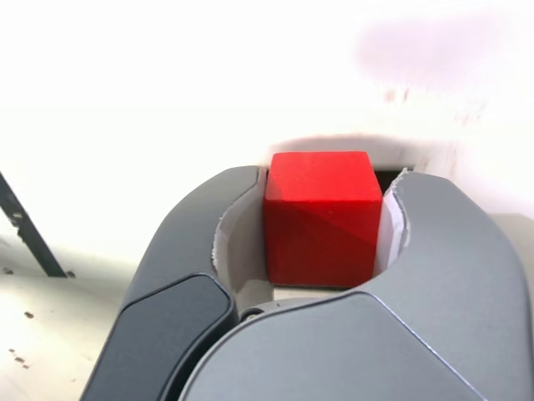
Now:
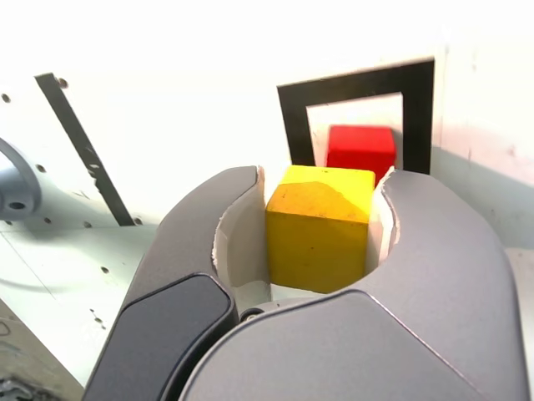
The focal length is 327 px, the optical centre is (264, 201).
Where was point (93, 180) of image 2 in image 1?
[16, 229]
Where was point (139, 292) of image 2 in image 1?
on the gripper
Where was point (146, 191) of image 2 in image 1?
[82, 248]
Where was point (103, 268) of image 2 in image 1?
[26, 313]
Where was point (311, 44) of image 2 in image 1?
[283, 136]
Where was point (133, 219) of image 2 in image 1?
[65, 272]
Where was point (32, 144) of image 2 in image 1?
out of view
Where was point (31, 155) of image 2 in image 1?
out of view
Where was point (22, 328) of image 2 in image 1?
out of view
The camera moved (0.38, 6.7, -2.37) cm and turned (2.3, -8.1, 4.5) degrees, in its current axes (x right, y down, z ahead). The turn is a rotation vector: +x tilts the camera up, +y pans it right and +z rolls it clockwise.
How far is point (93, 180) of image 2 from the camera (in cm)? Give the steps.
Same point in image 1: (16, 229)
Lens distortion: small
With the camera's turn undone = (16, 229) rotated by (-2.3, 8.1, -4.5) degrees = (84, 255)
Disparity in y = 255 - 180 = 75 px
Pixels from centre = 255 - 201 = 54 px
Depth = (focal length · move down - pixels from centre · move ahead) / disparity = (327 · 6.7 - 54 · (-2.37)) / 75 = (2190.9 - (-127.98)) / 75 = 2318.88 / 75 = 30.9 cm
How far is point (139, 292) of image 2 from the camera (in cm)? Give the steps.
Same point in image 1: it moves with the camera, so can't triangulate
Depth ≈ 7.2 cm
